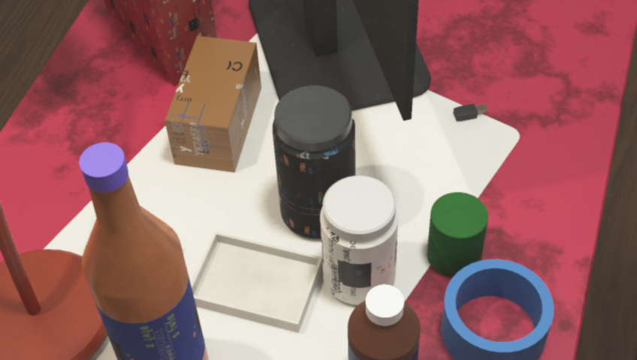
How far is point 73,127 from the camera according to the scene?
1.107 m

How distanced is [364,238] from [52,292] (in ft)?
1.004

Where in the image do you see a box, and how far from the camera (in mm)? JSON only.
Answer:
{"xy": [214, 103], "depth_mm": 1024}

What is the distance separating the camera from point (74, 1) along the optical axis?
217.6cm

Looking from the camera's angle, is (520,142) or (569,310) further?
(520,142)

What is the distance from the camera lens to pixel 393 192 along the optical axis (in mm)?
1036

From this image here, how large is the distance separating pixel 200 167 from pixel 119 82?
164 mm

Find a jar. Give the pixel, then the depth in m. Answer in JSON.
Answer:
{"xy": [311, 153], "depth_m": 0.899}

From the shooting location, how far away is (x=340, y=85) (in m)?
1.117

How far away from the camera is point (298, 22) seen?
118.3 cm

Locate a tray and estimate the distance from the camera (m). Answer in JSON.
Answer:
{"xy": [256, 281], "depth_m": 0.971}

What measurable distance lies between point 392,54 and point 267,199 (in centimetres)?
22.5

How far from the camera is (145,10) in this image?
1.090m

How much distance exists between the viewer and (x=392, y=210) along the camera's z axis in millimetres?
875

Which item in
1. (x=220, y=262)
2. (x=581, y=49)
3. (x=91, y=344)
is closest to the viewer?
(x=91, y=344)

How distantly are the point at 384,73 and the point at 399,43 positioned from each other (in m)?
0.084

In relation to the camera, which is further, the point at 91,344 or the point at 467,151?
the point at 467,151

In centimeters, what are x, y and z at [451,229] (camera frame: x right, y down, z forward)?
(12.0, 4.5, 92.3)

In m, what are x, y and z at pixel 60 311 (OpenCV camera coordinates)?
(-0.238, 0.122, 0.940)

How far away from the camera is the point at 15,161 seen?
1.080 metres

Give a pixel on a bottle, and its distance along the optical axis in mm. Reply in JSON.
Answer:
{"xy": [137, 268], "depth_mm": 738}
